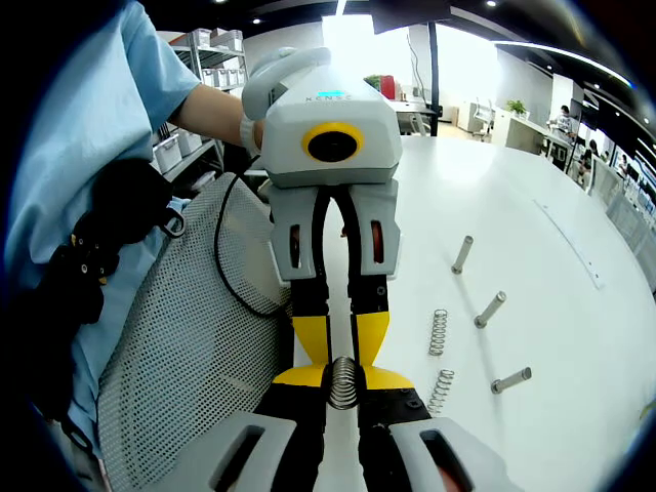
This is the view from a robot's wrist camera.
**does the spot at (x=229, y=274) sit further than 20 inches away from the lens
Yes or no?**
no

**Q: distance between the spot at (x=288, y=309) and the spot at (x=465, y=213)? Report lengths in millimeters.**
~344 millimeters

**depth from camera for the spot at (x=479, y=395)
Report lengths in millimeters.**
~156 millimeters

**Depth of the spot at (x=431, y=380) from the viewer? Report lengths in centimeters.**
~18.0 centimeters

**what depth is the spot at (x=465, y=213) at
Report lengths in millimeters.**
~346 millimeters

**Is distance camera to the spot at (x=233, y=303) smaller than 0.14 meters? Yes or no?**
no

